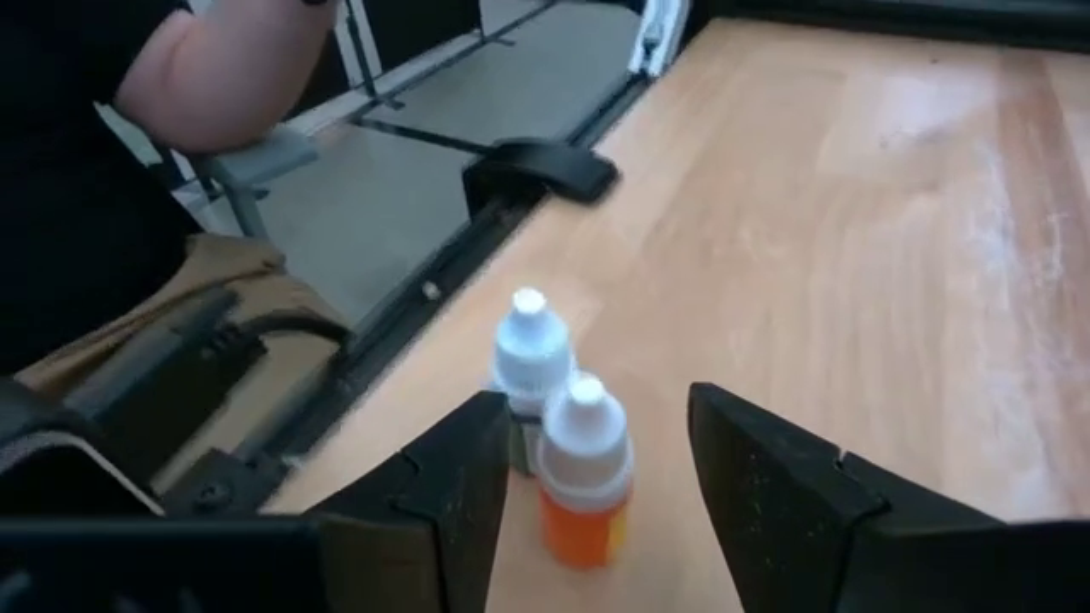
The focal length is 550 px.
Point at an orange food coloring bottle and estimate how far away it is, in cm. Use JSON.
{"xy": [585, 445], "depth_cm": 9.0}
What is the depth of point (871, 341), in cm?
15.6
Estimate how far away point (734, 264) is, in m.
0.18
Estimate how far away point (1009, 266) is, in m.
0.18
